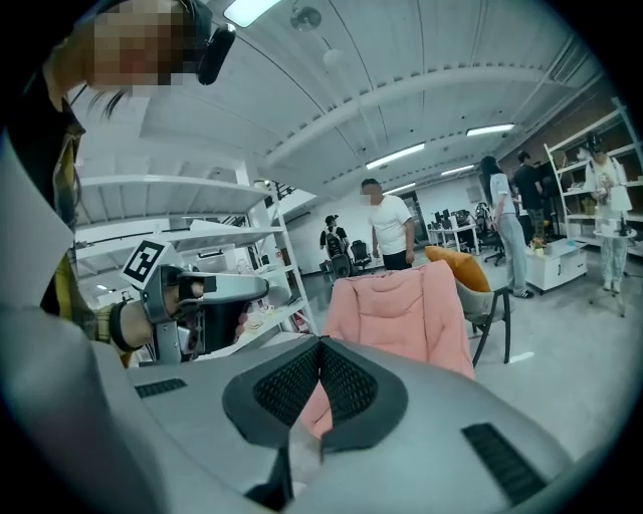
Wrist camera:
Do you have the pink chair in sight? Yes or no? Yes.
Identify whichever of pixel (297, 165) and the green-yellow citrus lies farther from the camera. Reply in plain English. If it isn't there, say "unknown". unknown
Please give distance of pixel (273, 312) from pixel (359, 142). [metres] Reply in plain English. Around 3.15 metres, point to point.
